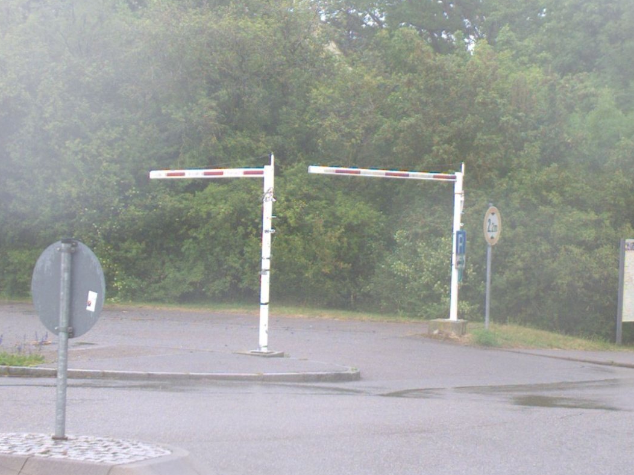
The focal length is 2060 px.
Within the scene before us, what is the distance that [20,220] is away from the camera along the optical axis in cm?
4236

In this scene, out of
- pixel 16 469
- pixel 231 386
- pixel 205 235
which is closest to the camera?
pixel 16 469

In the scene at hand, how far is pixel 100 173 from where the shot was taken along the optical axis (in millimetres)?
41145

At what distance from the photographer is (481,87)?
42676 mm

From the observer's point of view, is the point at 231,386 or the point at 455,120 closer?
the point at 231,386

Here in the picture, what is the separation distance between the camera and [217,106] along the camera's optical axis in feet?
136

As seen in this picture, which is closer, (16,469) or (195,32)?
(16,469)

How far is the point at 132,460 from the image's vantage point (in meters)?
11.3

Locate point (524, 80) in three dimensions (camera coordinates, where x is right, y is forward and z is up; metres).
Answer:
(4.33, 43.13, 3.24)

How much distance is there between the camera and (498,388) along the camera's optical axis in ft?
76.0

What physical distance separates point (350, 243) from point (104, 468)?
2875 centimetres

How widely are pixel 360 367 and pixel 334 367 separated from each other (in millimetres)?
539

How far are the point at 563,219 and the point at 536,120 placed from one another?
214 cm

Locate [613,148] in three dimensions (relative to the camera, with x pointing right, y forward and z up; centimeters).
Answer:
(656, 4589, 197)

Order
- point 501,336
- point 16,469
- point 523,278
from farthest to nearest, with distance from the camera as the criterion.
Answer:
1. point 523,278
2. point 501,336
3. point 16,469

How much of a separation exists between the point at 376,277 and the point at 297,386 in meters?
20.2

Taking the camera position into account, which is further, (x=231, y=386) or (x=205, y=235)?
(x=205, y=235)

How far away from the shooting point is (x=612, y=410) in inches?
810

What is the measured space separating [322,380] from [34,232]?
20796 mm

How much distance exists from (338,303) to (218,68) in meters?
6.13

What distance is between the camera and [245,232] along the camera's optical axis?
133ft

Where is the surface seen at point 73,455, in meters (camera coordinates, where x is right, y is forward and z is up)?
(-1.37, 11.59, -1.22)

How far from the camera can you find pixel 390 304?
3899cm
